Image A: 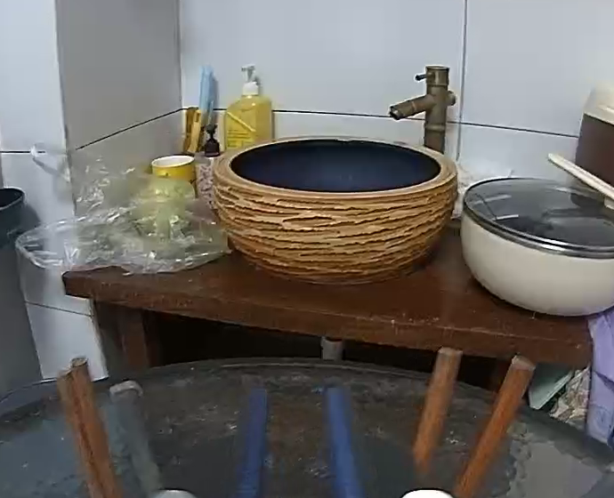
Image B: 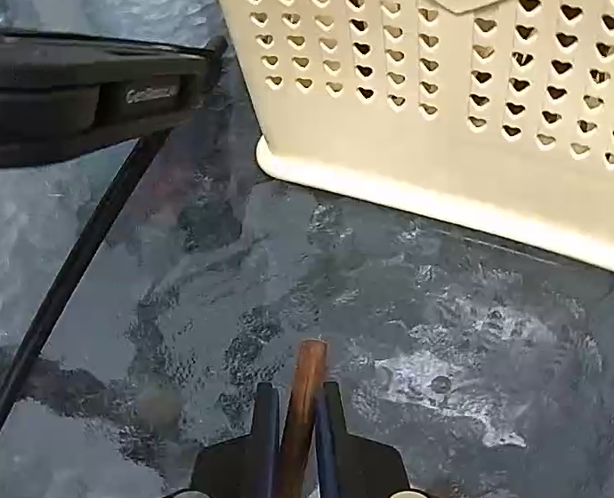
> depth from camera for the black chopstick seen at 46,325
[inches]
6.3
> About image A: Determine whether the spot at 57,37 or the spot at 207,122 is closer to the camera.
spot at 57,37
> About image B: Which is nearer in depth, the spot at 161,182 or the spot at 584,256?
spot at 584,256
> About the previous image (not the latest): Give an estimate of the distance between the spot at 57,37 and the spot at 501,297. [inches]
30.0
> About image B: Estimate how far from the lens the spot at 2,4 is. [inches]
13.5
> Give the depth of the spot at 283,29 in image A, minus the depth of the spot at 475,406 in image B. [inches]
36.4
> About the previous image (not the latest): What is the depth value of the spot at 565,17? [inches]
35.6
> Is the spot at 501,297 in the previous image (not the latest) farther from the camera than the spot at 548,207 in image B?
yes
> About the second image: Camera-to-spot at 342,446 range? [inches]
3.8
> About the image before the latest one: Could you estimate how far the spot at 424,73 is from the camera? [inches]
40.2
